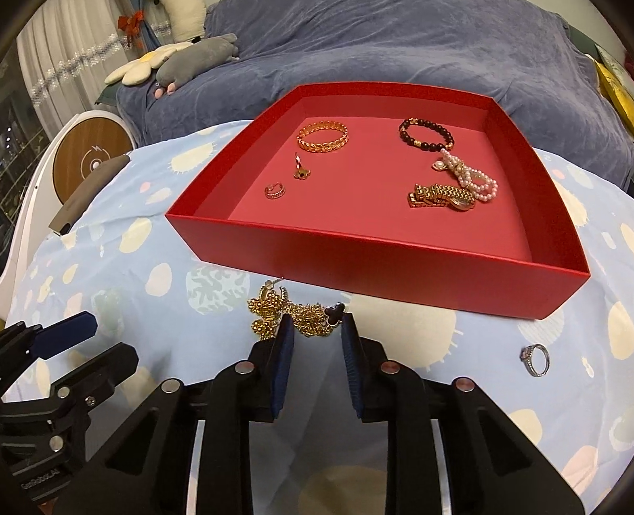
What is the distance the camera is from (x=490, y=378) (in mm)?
95

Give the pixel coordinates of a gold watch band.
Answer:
(439, 196)

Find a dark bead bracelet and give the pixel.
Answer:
[425,134]

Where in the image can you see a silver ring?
(536, 358)

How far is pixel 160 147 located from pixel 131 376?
1.290 ft

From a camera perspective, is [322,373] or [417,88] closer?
[322,373]

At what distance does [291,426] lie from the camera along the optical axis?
9.9 centimetres

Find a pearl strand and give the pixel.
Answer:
(469,175)

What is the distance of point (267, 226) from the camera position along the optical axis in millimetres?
110

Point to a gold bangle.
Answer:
(323, 135)

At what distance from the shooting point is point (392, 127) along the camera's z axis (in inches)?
9.57

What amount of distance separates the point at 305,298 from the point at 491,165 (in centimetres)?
21.2

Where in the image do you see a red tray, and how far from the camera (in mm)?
[357,256], 107 mm

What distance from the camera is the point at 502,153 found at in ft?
0.57

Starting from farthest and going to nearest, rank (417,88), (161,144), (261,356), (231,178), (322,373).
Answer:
(161,144)
(417,88)
(231,178)
(322,373)
(261,356)

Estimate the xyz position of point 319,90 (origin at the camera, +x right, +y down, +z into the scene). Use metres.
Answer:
(0.003, -0.203, 0.254)

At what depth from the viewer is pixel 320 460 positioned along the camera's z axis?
87 millimetres

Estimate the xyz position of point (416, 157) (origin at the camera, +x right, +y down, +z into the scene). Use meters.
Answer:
(0.093, -0.093, 0.205)

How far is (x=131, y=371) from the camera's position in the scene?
0.09 meters

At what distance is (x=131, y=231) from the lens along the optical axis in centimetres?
21.2

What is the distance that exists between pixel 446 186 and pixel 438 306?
93mm

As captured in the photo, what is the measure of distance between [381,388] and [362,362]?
0.01 meters

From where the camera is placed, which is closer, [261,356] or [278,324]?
[261,356]
